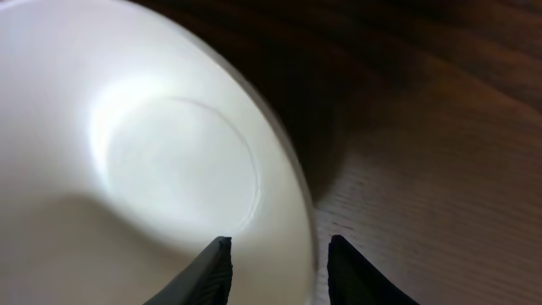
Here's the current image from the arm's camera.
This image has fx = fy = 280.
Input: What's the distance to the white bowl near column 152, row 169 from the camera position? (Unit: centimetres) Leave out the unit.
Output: 17.2
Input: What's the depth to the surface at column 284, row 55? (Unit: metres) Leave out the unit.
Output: 0.141
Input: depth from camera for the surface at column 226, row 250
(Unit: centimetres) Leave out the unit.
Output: 9.2
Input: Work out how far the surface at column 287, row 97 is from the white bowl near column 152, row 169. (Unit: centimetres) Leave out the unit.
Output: 9.6
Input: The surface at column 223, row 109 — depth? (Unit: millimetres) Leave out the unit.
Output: 149
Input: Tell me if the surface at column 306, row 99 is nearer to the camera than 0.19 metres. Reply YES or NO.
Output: YES
